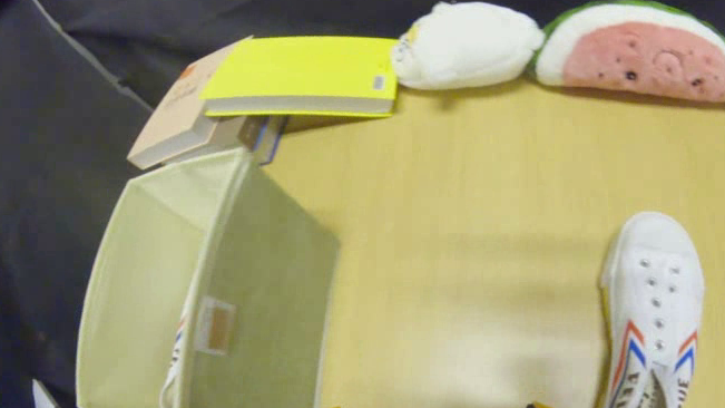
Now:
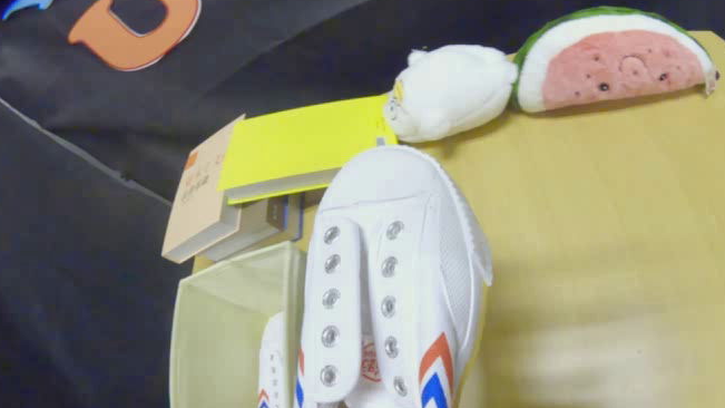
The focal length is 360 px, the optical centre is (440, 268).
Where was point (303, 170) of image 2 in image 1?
[290, 92]
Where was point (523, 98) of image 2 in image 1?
[542, 67]
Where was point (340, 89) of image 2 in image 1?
[356, 29]
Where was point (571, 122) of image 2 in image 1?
[586, 104]
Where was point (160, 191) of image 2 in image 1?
[148, 98]
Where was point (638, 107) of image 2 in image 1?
[661, 107]
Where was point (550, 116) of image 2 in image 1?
[565, 93]
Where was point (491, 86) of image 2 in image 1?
[511, 47]
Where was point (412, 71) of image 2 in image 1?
[433, 18]
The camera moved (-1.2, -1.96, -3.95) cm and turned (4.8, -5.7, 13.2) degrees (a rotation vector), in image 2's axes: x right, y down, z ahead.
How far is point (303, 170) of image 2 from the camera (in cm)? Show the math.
In image 1: (290, 92)
Lens distortion: too large to triangulate
Depth ≈ 43.3 cm
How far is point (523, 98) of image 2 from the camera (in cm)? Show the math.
In image 1: (542, 67)
Lens distortion: too large to triangulate
Depth ≈ 40.2 cm
